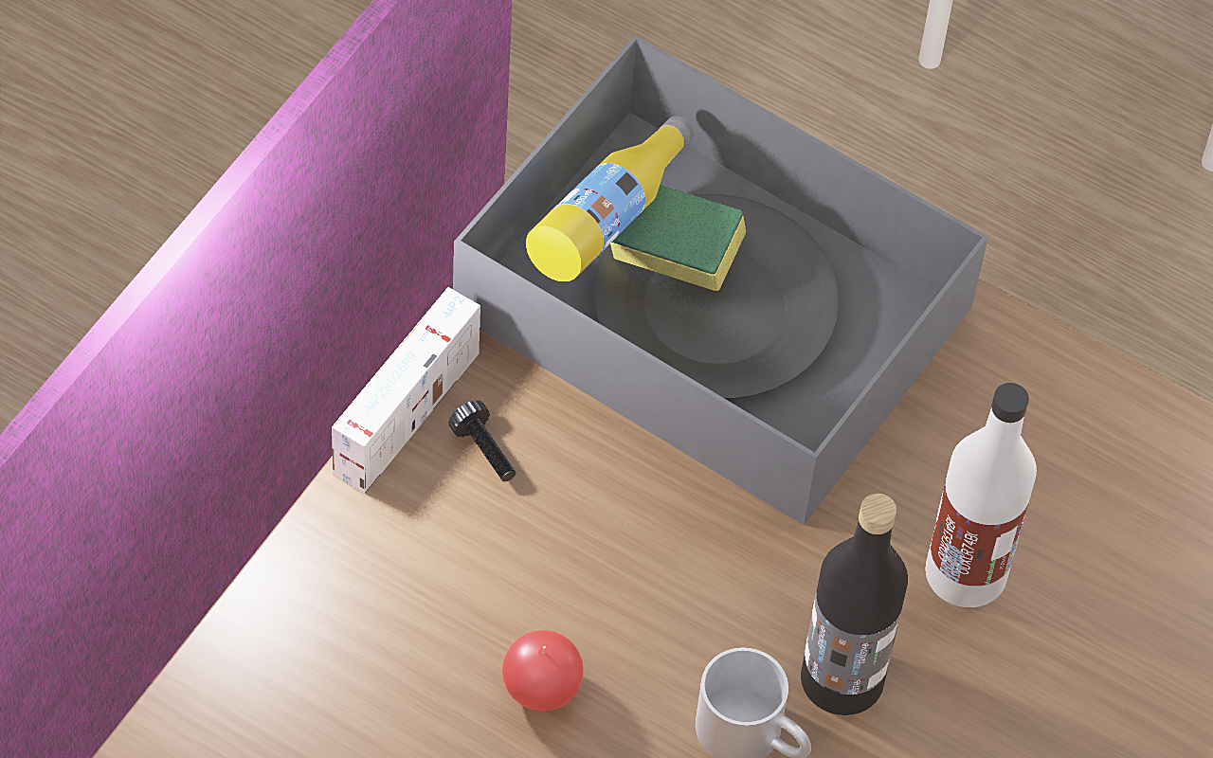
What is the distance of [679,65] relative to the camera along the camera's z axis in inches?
143.48

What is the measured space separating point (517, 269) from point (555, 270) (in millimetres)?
136

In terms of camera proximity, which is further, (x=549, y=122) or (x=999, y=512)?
(x=549, y=122)

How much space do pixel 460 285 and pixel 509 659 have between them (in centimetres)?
40.1

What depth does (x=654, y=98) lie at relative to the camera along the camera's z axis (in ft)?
12.176

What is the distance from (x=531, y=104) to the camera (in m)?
4.757

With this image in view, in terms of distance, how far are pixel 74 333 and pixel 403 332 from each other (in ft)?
2.260

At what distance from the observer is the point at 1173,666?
135.89 inches

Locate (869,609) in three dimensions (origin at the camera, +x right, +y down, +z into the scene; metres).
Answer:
(0.225, 0.198, 3.249)

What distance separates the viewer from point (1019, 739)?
3404 mm

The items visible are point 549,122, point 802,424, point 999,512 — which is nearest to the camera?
point 999,512

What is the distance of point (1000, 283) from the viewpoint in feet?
15.240

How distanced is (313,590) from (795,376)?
50.0cm

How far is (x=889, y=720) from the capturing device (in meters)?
3.408

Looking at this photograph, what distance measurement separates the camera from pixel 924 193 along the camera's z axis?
4712 mm

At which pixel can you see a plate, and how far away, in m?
[735,320], 3.623 m

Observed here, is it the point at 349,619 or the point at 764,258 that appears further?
the point at 764,258

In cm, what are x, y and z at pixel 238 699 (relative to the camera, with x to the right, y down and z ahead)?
(-32.9, 28.6, 338.8)
